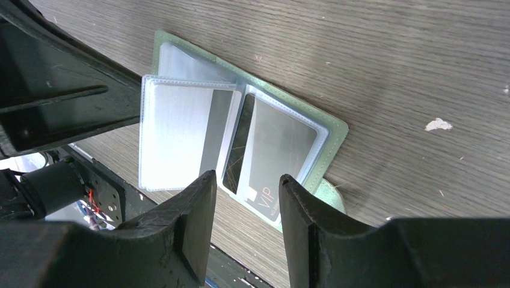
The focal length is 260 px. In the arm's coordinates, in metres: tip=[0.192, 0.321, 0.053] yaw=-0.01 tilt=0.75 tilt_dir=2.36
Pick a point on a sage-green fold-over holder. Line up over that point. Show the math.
Sage-green fold-over holder: pixel (273, 137)
Spot straight below the gripper: (277, 157)
Error right in the image ≈ -0.004 m
Error up in the image ≈ 0.014 m
Image right, in the arm's axes = (cos(yaw), sin(yaw)) = (cos(-0.01), sin(-0.01)) = (1.000, -0.010)
Image up, in the arm's axes = (-sin(yaw), cos(yaw)) = (0.010, 1.000)
Move = error right × image right + error up × image up = -0.004 × (1.000, -0.010) + 0.014 × (0.010, 1.000) = (-0.004, 0.014) m
Target = tip + move = (0.192, 0.321) + (-0.004, 0.014) = (0.188, 0.335) m
Length of the move = √((-0.004)² + 0.014²) = 0.015 m
Lined up to begin with (within 0.02 m)? 0.015 < 0.02, so yes
